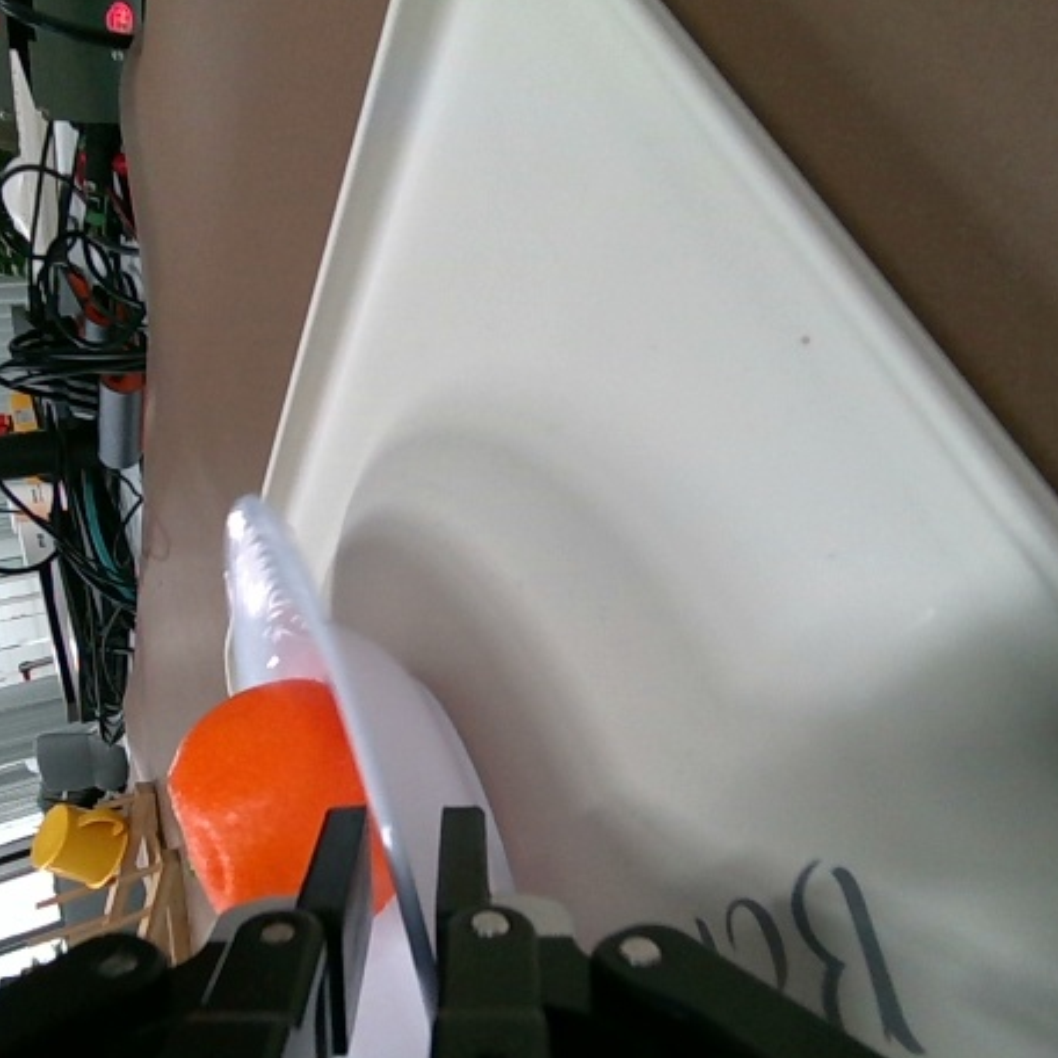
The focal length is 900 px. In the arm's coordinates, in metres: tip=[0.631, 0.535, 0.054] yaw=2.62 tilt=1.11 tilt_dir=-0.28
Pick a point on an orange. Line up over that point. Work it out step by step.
Orange: pixel (267, 790)
Going straight down, the gripper lands at: (608, 783)
Offset right in the picture ≈ -0.068 m
Offset up in the picture ≈ -0.025 m
Picture right, in the arm's axes = (cos(yaw), sin(yaw)) = (cos(2.62), sin(2.62)) = (-0.867, 0.498)
Picture up, in the arm's axes = (-sin(yaw), cos(yaw)) = (-0.498, -0.867)
Move = offset right · picture right + offset up · picture up = -0.068 · (-0.867, 0.498) + (-0.025) · (-0.498, -0.867) = (0.071, -0.012) m
Goal = tip + move = (0.631, 0.535) + (0.071, -0.012) = (0.702, 0.523) m
Length of the move = √(0.071² + (-0.012)²) = 0.072 m
Lined up already (within 0.02 m)? 0.072 ≥ 0.02, so no
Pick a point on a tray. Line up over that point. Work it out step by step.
Tray: pixel (690, 551)
Going straight down, the gripper lands at: (608, 783)
Offset right in the picture ≈ 0.018 m
Offset up in the picture ≈ 0.057 m
Picture right, in the arm's axes = (cos(yaw), sin(yaw)) = (cos(2.62), sin(2.62)) = (-0.867, 0.498)
Picture up, in the arm's axes = (-sin(yaw), cos(yaw)) = (-0.498, -0.867)
Move = offset right · picture right + offset up · picture up = 0.018 · (-0.867, 0.498) + 0.057 · (-0.498, -0.867) = (-0.044, -0.040) m
Goal = tip + move = (0.631, 0.535) + (-0.044, -0.040) = (0.587, 0.495) m
Length of the move = √((-0.044)² + (-0.040)²) = 0.059 m
Lined up already (within 0.02 m)? 0.059 ≥ 0.02, so no
